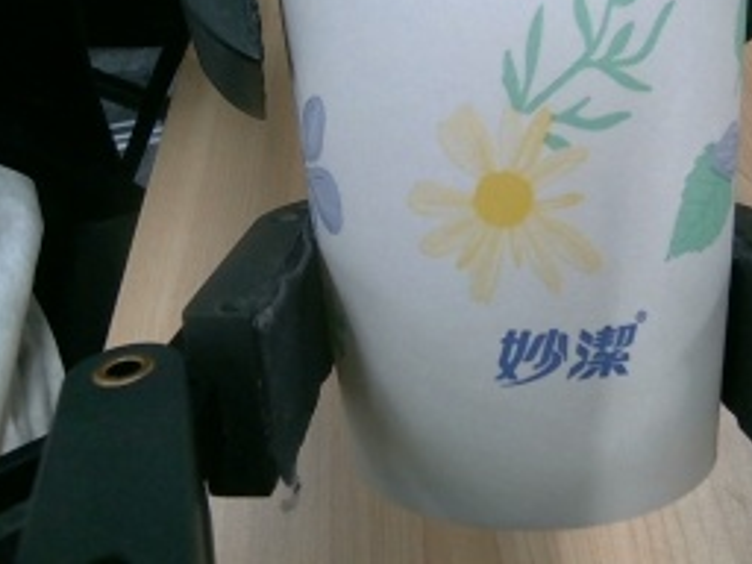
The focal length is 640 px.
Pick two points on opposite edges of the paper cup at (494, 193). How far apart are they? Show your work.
Real span ≈ 4.8 cm
Edge pixels: (312, 193), (729, 193)
Span in the image = 729 - 312 = 417 px
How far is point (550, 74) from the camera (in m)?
0.061
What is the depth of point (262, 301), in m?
0.067
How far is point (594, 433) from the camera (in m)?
0.071
